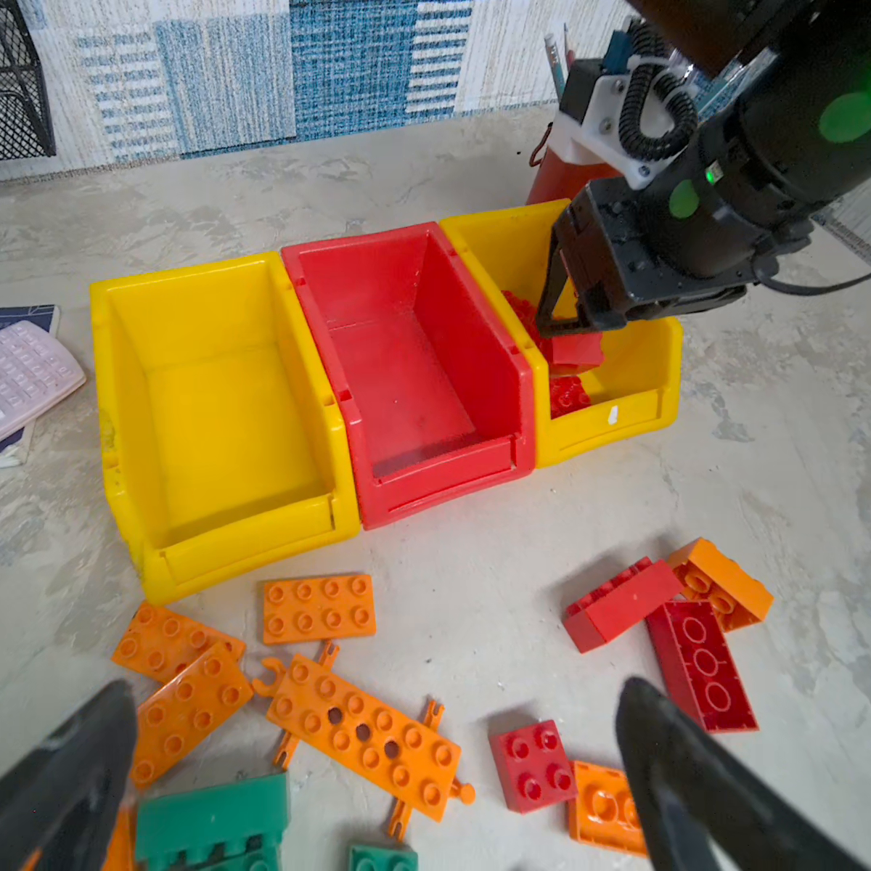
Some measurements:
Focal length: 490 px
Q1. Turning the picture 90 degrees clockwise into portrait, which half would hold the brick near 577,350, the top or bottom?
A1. bottom

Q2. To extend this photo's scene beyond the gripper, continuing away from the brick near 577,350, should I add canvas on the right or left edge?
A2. left

